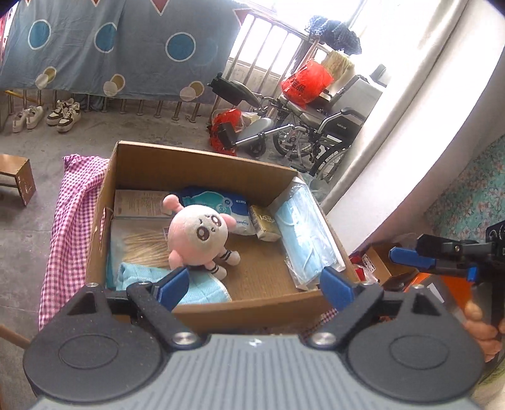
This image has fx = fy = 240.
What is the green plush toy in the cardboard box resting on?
The plush toy is pink, not green; it rests on light blue items.
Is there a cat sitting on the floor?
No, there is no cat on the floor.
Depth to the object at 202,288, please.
Around 0.310 meters.
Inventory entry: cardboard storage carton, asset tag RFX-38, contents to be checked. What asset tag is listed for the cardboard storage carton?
The asset tag listed for the carton is RFX-38.
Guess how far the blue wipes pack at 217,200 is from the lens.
It's 0.446 meters away.
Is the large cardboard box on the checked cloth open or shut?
Open
